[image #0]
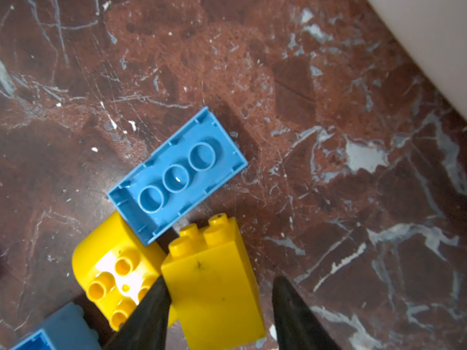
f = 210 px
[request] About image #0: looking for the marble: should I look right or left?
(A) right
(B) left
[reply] (A)
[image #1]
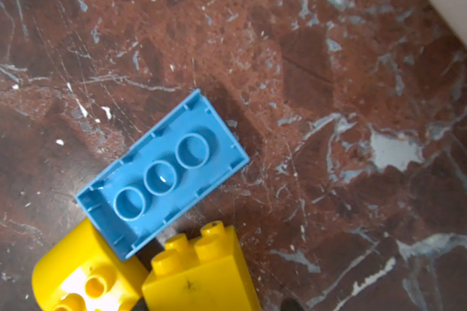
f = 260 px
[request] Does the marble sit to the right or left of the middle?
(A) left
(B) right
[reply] (B)
